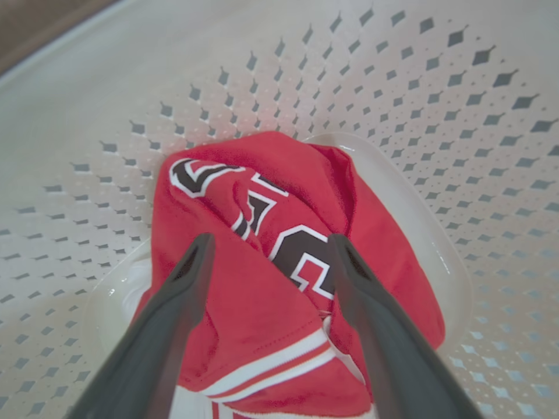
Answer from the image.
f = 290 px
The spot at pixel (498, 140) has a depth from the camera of 12.6 cm.
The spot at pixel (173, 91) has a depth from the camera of 10.7 cm.
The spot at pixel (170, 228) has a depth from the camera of 15.2 cm.
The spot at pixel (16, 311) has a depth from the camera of 14.5 cm.
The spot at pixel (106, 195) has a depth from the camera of 13.6 cm.
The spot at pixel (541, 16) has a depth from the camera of 8.8 cm.
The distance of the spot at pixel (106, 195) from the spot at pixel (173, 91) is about 6.5 cm.
